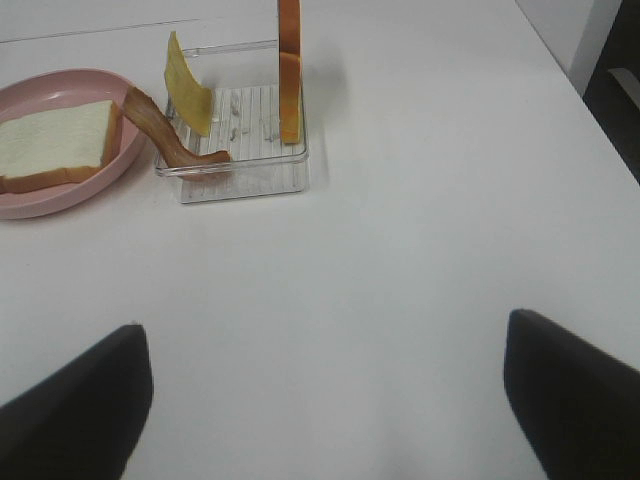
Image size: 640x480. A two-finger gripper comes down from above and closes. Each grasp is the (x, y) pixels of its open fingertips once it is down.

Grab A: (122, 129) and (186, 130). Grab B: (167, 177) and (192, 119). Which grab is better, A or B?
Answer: A

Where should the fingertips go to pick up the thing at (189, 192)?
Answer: [[215, 201], [239, 145]]

